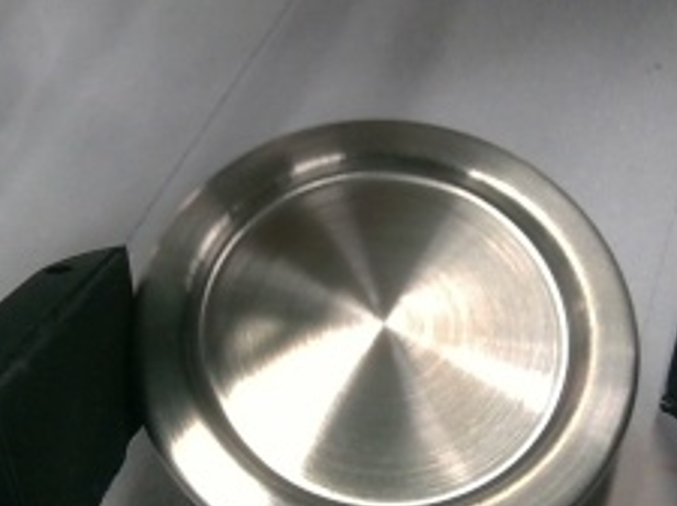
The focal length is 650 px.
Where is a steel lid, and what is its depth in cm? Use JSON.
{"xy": [386, 338], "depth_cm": 9.2}
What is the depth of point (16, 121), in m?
0.130
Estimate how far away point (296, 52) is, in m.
0.139
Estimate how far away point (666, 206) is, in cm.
12.4
